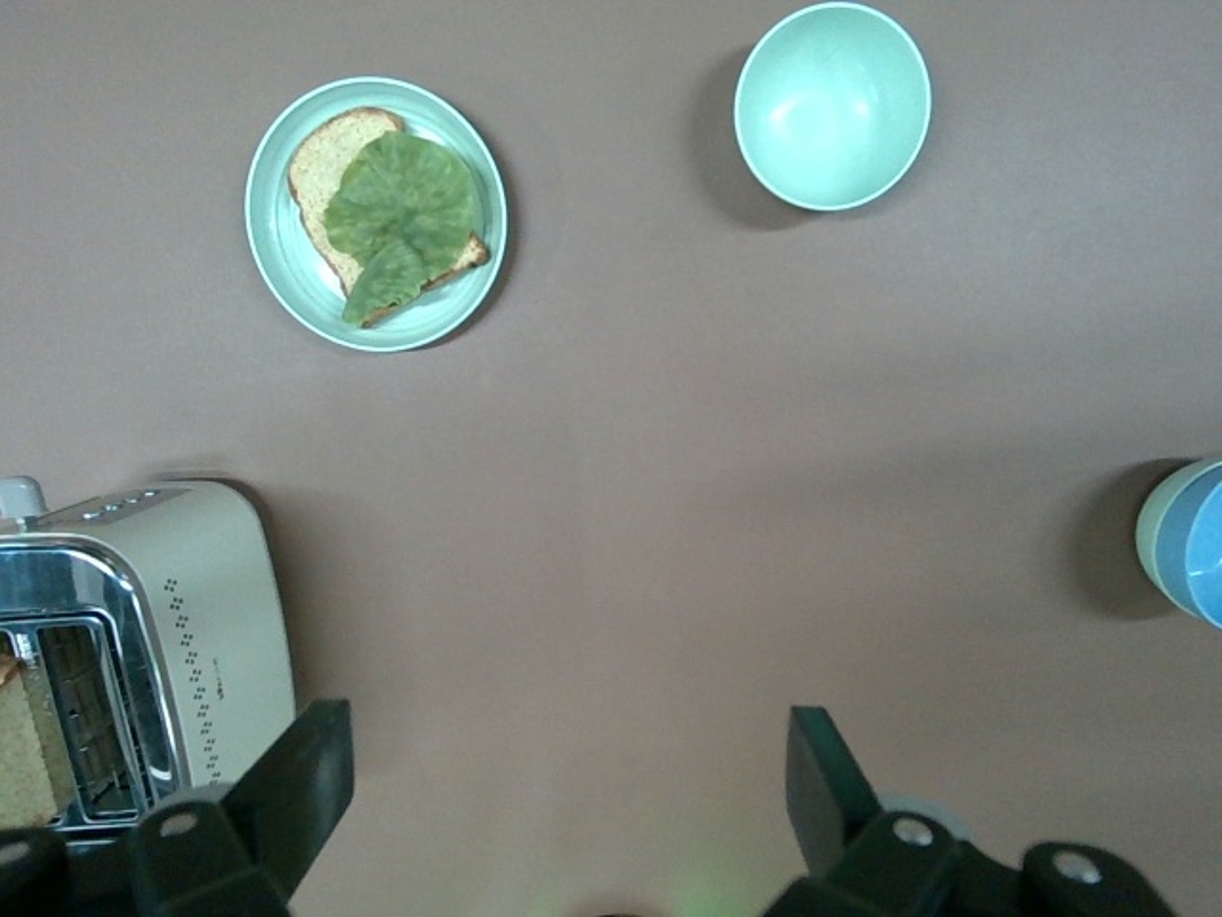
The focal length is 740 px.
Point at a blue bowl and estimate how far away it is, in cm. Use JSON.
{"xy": [833, 100], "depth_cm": 54.8}
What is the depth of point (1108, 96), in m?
0.553
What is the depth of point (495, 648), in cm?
65.1
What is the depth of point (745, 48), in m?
0.552
